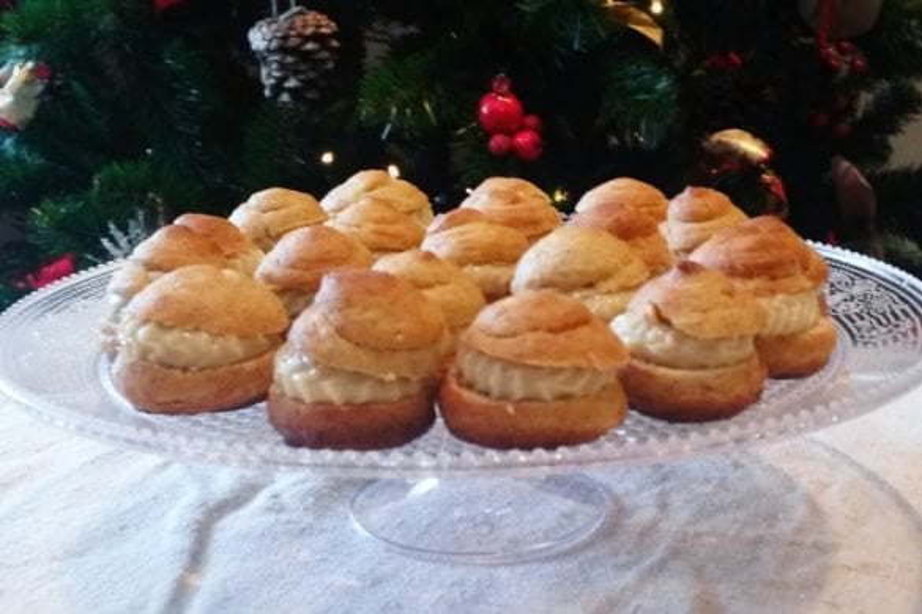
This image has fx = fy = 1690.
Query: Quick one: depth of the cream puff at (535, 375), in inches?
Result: about 25.3 inches
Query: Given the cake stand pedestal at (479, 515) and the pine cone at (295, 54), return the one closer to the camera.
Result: the cake stand pedestal
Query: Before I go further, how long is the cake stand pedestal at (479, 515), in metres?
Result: about 0.108 metres
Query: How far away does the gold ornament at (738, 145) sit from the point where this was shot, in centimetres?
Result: about 93.9 centimetres
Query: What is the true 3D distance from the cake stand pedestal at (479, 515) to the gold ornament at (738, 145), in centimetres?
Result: about 32.1 centimetres
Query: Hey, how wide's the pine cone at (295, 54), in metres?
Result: about 0.052 metres
